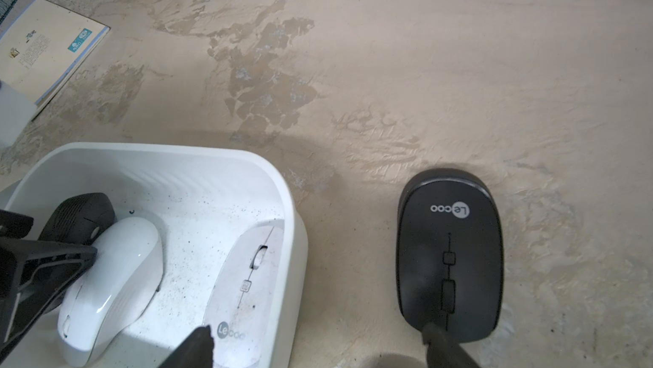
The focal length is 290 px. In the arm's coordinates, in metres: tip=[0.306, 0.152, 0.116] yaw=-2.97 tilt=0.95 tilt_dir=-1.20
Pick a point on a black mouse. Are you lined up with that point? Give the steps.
Black mouse: at (448, 234)
Going straight down, the gripper lands at: (361, 342)
Offset right in the picture ≈ 0.058 m
Offset up in the picture ≈ 0.053 m
Picture right, in the arm's axes = (cos(yaw), sin(yaw)) = (cos(-2.97), sin(-2.97)) = (-0.985, -0.171)
Picture up, in the arm's axes = (-sin(yaw), cos(yaw)) = (0.171, -0.985)
Move = offset right × picture right + offset up × picture up = 0.058 × (-0.985, -0.171) + 0.053 × (0.171, -0.985) = (-0.048, -0.062) m
Goal = tip + move = (0.306, 0.152) + (-0.048, -0.062) = (0.258, 0.090) m
Length of the move = √((-0.048)² + (-0.062)²) = 0.078 m
Lined up (within 0.02 m)? 0.078 ≥ 0.02, so no
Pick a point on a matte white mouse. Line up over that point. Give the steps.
Matte white mouse: at (236, 316)
Going straight down, the gripper lands at: (361, 342)
Offset right in the picture ≈ -0.074 m
Offset up in the picture ≈ 0.013 m
Picture right, in the arm's axes = (cos(yaw), sin(yaw)) = (cos(-2.97), sin(-2.97)) = (-0.985, -0.171)
Picture up, in the arm's axes = (-sin(yaw), cos(yaw)) = (0.171, -0.985)
Move = offset right × picture right + offset up × picture up = -0.074 × (-0.985, -0.171) + 0.013 × (0.171, -0.985) = (0.075, 0.000) m
Goal = tip + move = (0.306, 0.152) + (0.075, 0.000) = (0.381, 0.152) m
Length of the move = √(0.075² + 0.000²) = 0.075 m
Lined up to begin with (within 0.02 m)? 0.075 ≥ 0.02, so no
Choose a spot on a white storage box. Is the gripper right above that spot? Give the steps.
White storage box: at (205, 193)
Going straight down, the gripper lands at: (361, 342)
Offset right in the picture ≈ -0.131 m
Offset up in the picture ≈ 0.107 m
Picture right, in the arm's axes = (cos(yaw), sin(yaw)) = (cos(-2.97), sin(-2.97)) = (-0.985, -0.171)
Picture up, in the arm's axes = (-sin(yaw), cos(yaw)) = (0.171, -0.985)
Move = offset right × picture right + offset up × picture up = -0.131 × (-0.985, -0.171) + 0.107 × (0.171, -0.985) = (0.147, -0.083) m
Goal = tip + move = (0.306, 0.152) + (0.147, -0.083) = (0.453, 0.069) m
Length of the move = √(0.147² + (-0.083)²) = 0.169 m
Lined up (within 0.02 m)? 0.169 ≥ 0.02, so no
